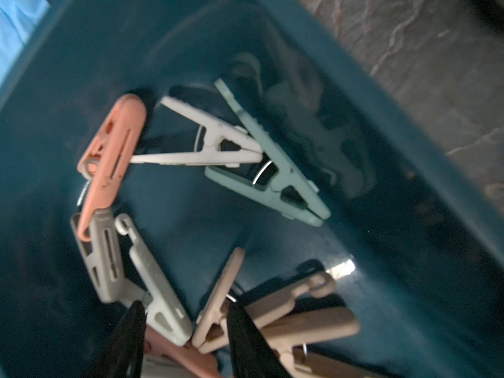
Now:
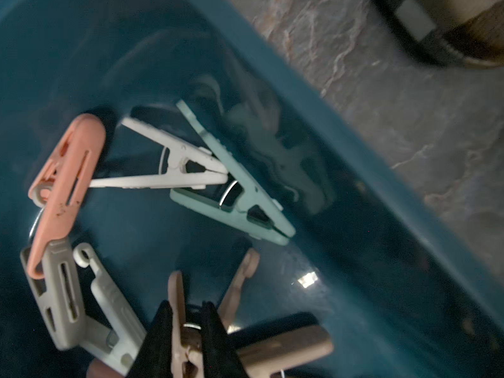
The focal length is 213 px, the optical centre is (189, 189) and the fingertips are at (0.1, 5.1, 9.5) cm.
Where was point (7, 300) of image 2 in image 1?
[61, 256]
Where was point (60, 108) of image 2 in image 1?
[106, 88]
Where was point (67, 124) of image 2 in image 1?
[112, 103]
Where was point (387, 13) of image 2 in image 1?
out of view
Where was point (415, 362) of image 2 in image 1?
[450, 354]
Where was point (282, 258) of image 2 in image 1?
[314, 240]
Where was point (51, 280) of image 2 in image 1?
[96, 243]
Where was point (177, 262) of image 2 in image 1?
[209, 236]
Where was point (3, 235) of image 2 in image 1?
[57, 201]
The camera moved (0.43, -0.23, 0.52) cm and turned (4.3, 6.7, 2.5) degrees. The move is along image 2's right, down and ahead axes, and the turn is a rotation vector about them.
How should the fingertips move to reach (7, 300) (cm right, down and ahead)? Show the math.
In image 1: (61, 256)
Lens distortion: small
With the camera's turn undone = (61, 256) rotated by (-4.3, -6.7, -2.5) degrees = (24, 287)
Shift in x = 24 − 7 = 17 px
Pixels from centre = 24 − 189 = -165 px
Depth = (focal length × move right − pixels from centre × move ahead) ÷ shift = (213 × 0.43 − (-165) × 0.52) ÷ 17 = (91.59 − (-85.8)) ÷ 17 = 177.39 ÷ 17 = 10.4 cm
Right of the camera ≈ -8.9 cm
Down from the camera ≈ 5.1 cm
From the fingertips = (right, down, depth) − fingertips = (-8.9, 5.1, 10.4) − (0.1, 5.1, 9.5) = (-9.0, 0.0, 0.9) cm
Between the fingers? no
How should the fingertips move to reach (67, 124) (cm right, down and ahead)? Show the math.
In image 1: (112, 103)
Lens distortion: small
With the camera's turn undone = (112, 103) rotated by (-4.3, -6.7, -2.5) degrees = (82, 121)
Shift in x = 82 − 67 = 15 px
Pixels from centre = 82 − 189 = -107 px
Depth = (focal length × move right − pixels from centre × move ahead) ÷ shift = (213 × 0.43 − (-107) × 0.52) ÷ 15 = (91.59 − (-55.64)) ÷ 15 = 147.23 ÷ 15 = 9.8 cm
Right of the camera ≈ -5.6 cm
Down from the camera ≈ -2.8 cm
From the fingertips = (right, down, depth) − fingertips = (-5.6, -2.8, 9.8) − (0.1, 5.1, 9.5) = (-5.7, -7.9, 0.3) cm
Between the fingers? no
